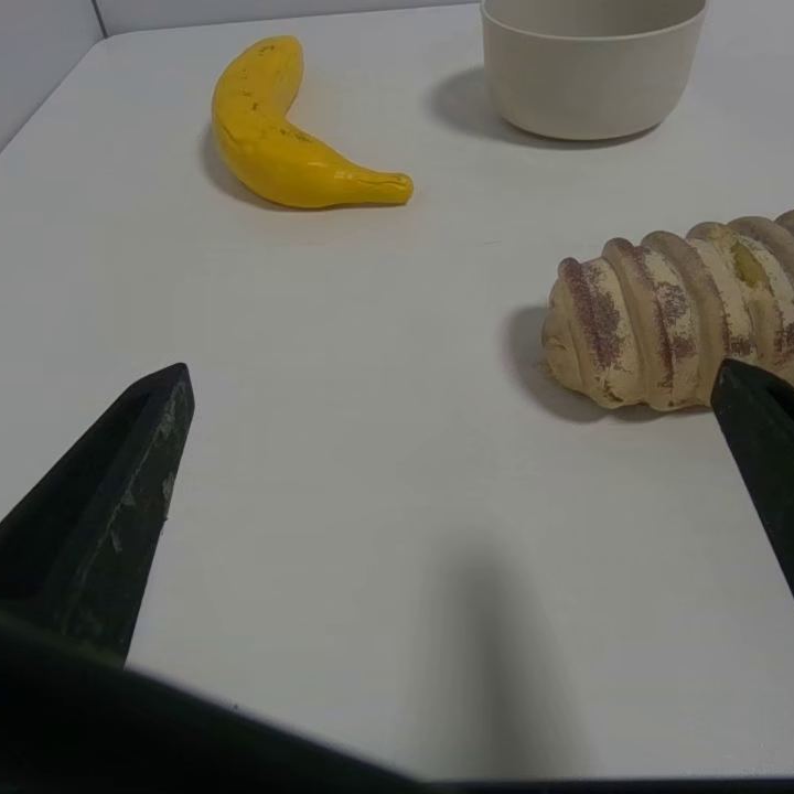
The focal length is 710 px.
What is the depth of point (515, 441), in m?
0.233
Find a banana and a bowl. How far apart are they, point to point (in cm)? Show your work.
Banana: pixel (280, 137), depth ≈ 33.3 cm
Bowl: pixel (593, 64), depth ≈ 32.9 cm
Offset in the image plane ≈ 15.0 cm
Depth offset = 33.3 − 32.9 = 0.4 cm
Total distance = √(offset in the image plane² + depth offset²) = √(15.0² + 0.4²) = 15.0 cm
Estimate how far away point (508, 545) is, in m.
0.206
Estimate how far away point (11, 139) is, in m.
0.442
